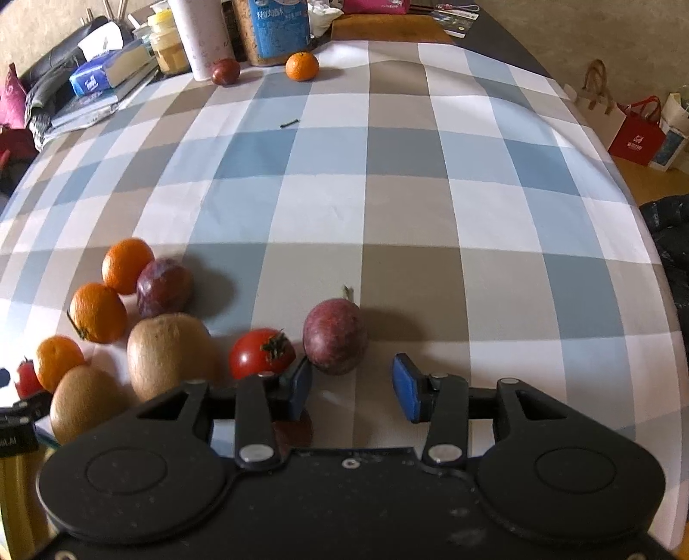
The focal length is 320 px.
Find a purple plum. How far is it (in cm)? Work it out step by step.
Pixel: (335, 336)
Edge pixels: (328, 299), (341, 374)
Apparent size = √((341 - 328)² + (374 - 299)²) = 76 px
Real size ≈ 3.6 cm
Depth = focal length · real size / apparent size = 320 · 3.6 / 76 = 15.2 cm
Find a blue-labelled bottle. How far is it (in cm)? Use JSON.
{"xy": [280, 30], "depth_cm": 29.3}
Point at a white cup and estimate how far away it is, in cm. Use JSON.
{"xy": [200, 38], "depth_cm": 28.4}
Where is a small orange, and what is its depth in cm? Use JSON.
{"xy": [302, 66], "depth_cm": 29.3}
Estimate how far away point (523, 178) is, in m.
0.232
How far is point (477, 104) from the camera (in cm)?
27.7
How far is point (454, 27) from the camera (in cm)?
41.5
